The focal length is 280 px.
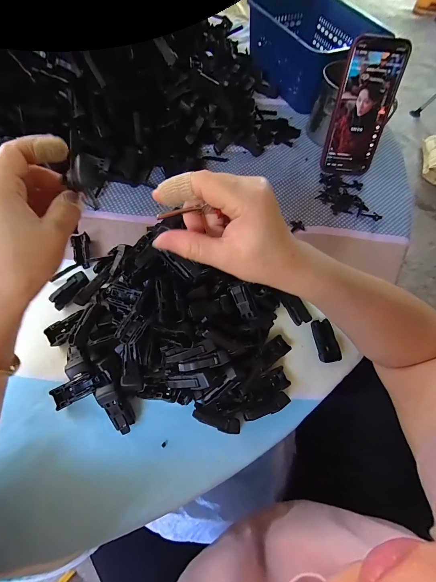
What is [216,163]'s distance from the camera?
0.441 m

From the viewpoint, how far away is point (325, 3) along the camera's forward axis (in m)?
0.561

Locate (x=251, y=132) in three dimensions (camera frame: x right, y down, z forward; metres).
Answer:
(0.059, -0.272, 0.475)

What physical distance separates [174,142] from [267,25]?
31.5 centimetres

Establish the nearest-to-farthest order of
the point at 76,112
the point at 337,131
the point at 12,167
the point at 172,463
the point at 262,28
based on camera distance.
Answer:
the point at 12,167, the point at 172,463, the point at 76,112, the point at 337,131, the point at 262,28

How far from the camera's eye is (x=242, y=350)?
0.775 feet

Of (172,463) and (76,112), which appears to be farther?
(76,112)

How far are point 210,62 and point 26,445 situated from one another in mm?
579

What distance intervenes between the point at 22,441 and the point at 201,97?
472 mm

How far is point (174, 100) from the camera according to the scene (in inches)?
15.26

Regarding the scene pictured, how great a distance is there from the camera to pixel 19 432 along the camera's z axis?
260mm

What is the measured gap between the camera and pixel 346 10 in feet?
1.759

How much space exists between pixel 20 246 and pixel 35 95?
0.297 meters

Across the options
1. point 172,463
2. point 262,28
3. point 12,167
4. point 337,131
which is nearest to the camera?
point 12,167

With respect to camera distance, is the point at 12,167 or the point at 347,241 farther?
the point at 347,241

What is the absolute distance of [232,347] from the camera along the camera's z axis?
231 mm

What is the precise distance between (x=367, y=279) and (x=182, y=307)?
0.172 metres

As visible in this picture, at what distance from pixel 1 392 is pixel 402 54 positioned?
0.581 m

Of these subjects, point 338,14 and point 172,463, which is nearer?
point 172,463

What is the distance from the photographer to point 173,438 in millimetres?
260

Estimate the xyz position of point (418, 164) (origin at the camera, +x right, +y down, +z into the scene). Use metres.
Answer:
(1.346, -0.848, 1.852)

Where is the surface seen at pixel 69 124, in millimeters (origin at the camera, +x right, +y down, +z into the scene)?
(-206, -231, 384)

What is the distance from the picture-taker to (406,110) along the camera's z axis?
7.049 ft
